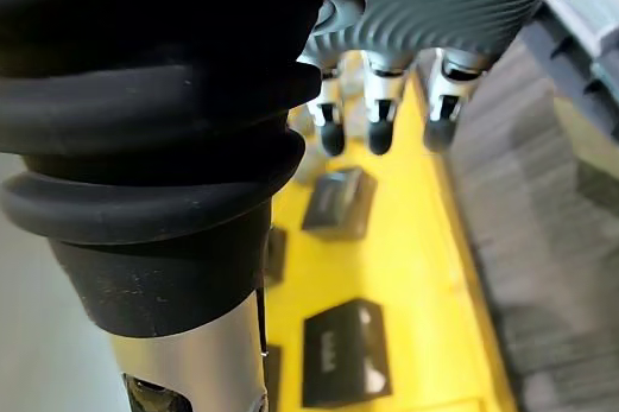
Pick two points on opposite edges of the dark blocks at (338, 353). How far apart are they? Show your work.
Physical size ≈ 11.7 cm
Opposite edges: (304, 357), (386, 348)
Apparent size = √((386 − 304)² + (357 − 348)²) = 82 px
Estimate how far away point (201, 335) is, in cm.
6.7
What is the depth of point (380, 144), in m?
0.152
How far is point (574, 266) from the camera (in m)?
0.562
